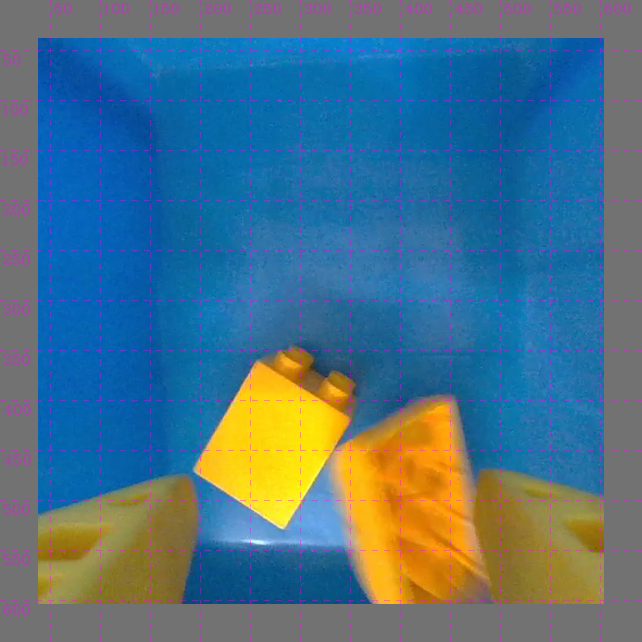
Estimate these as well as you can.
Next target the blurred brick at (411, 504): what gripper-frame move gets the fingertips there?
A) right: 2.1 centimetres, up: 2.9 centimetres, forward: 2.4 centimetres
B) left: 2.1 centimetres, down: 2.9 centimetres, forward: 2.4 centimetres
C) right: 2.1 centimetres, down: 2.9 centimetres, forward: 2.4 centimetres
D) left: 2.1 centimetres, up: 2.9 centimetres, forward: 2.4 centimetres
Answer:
C)
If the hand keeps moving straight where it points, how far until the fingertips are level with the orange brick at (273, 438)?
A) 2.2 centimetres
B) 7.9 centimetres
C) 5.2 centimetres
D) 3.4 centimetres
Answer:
D)
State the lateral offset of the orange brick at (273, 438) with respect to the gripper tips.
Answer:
Left: 1.7 centimetres.
